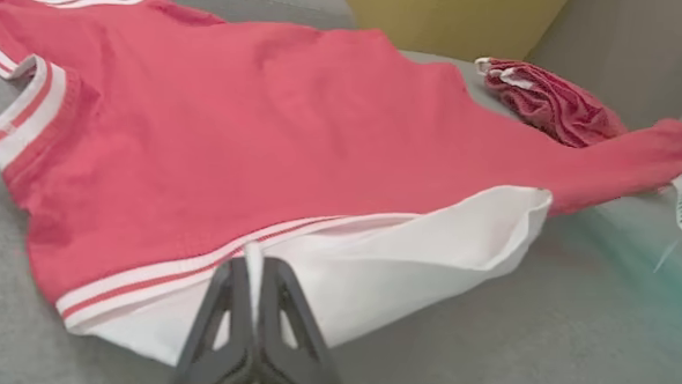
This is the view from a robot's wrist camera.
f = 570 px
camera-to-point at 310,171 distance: 0.293 metres
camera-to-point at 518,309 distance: 0.298 metres
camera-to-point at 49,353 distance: 0.155 metres
